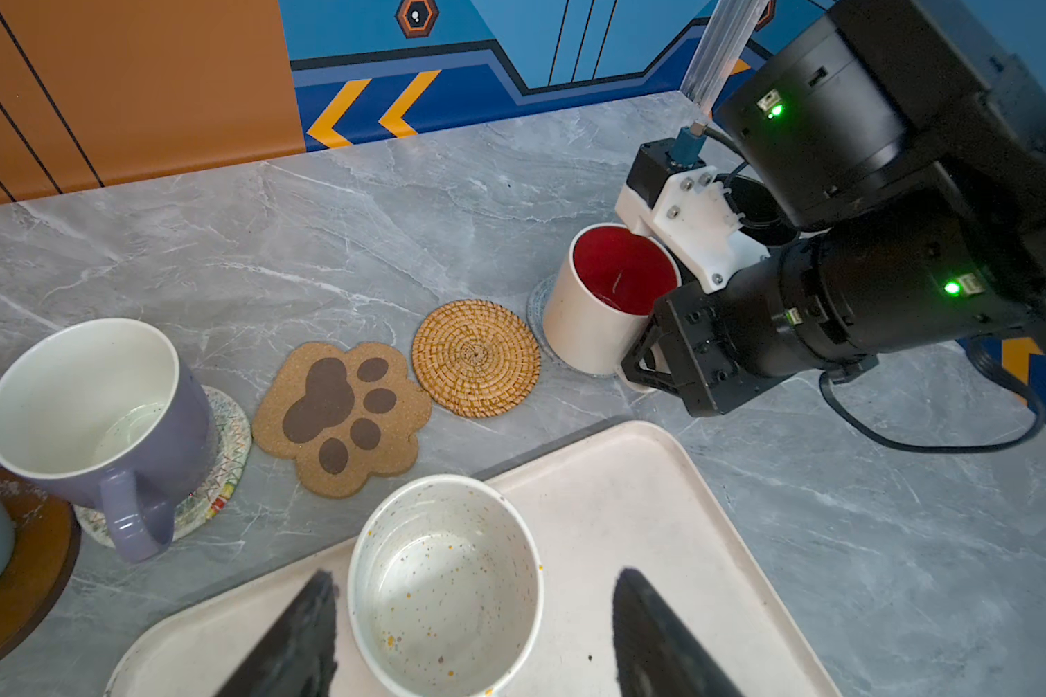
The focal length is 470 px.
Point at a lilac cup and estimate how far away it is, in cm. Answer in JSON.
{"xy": [98, 413], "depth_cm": 30.2}
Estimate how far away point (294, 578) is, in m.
0.285
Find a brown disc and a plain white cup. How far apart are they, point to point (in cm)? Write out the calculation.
Brown disc: at (476, 349), depth ≈ 39.2 cm
Plain white cup: at (445, 589), depth ≈ 29.0 cm
Difference in the image plane ≈ 13.7 cm
Depth difference = 39.2 - 29.0 = 10.2 cm
Straight-line distance = √(difference in the image plane² + depth difference²) = √(13.7² + 10.2²) = 17.1 cm
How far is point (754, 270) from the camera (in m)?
0.242
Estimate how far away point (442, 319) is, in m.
0.404
